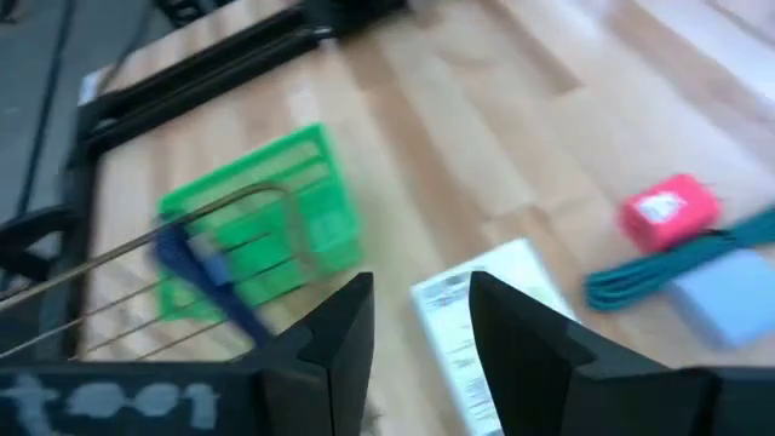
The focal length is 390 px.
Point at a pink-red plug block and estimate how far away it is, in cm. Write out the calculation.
Location: (673, 210)
Opposite edges: (655, 187), (683, 240)
Span in the image = sqrt((683 - 655)**2 + (240 - 187)**2) = 60 px
Actual span ~ 3.6 cm
Distance from the camera = focal length * actual span / span in the image = 390 * 3.6 / 60 = 23.4 cm
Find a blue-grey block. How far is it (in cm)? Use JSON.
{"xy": [722, 294], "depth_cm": 21.0}
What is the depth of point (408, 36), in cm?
42.6
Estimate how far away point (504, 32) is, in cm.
39.0
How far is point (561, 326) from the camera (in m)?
0.073
